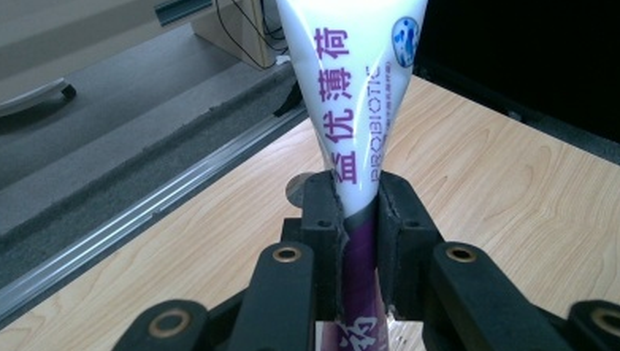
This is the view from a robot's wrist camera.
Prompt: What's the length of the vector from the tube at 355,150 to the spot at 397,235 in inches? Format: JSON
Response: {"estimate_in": 1.0}

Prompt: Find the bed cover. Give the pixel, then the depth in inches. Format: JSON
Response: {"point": null, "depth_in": null}

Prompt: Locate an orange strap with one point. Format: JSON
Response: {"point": null}

